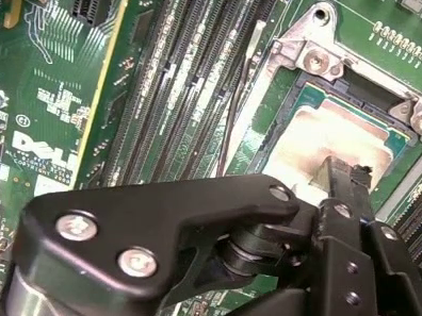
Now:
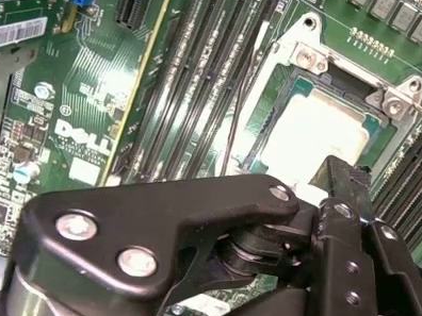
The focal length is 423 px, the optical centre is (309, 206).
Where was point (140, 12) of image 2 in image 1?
[102, 2]
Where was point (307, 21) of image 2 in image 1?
[318, 13]
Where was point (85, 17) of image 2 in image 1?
[37, 7]
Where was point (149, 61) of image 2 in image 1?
[112, 67]
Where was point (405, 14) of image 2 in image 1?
out of view
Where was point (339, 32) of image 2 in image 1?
[359, 27]
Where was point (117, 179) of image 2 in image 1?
hidden
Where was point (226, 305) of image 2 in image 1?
out of view
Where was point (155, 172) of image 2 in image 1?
hidden
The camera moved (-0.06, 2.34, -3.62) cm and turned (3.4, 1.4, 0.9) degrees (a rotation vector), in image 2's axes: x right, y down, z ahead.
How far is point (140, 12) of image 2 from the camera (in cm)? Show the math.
Match in image 1: (102, 2)
Lens distortion: small
With the camera's turn undone = (102, 2) rotated by (-3.4, -1.4, -0.9) degrees = (92, 33)
Shift in x = 92 - 140 = -48 px
Pixels from centre = 92 - 309 = -217 px
Depth = (focal length × move right - pixels from centre × move ahead) / shift = (423 × (-0.06) - (-217) × (-3.62)) / (-48) = (-25.38 - 785.54) / (-48) = -810.92 / (-48) = 16.9 cm
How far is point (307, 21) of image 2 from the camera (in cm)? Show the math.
Match in image 1: (318, 13)
Lens distortion: small
With the camera's turn undone = (318, 13) rotated by (-3.4, -1.4, -0.9) degrees = (305, 43)
Shift in y = 43 - 21 = 22 px
Pixels from centre = 43 - 206 = -163 px
Depth = (focal length × move down - pixels from centre × move ahead) / shift = (423 × 2.34 - (-163) × (-3.62)) / 22 = (989.82 - 590.06) / 22 = 399.76 / 22 = 18.2 cm
